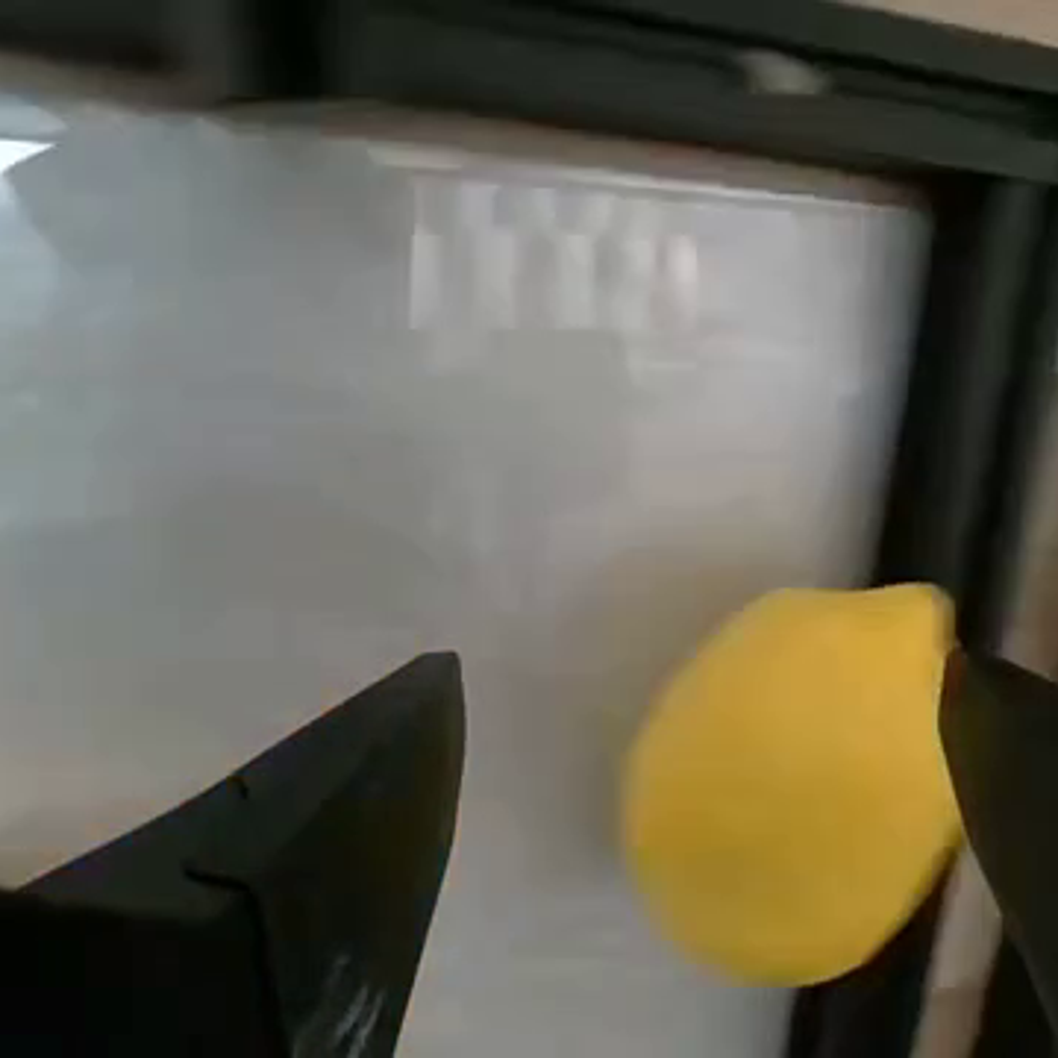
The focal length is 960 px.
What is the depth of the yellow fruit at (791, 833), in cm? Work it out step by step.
True size ≈ 6.3 cm
Edges: (782, 591), (798, 981)
Size in the image = sqrt((798 - 782)^2 + (981 - 591)^2) = 390 px
Distance from the camera = focal length * true size / size in the image = 960 * 6.3 / 390 = 15.5 cm
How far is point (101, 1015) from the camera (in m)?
0.045
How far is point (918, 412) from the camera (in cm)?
16.4
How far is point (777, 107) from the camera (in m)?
0.133
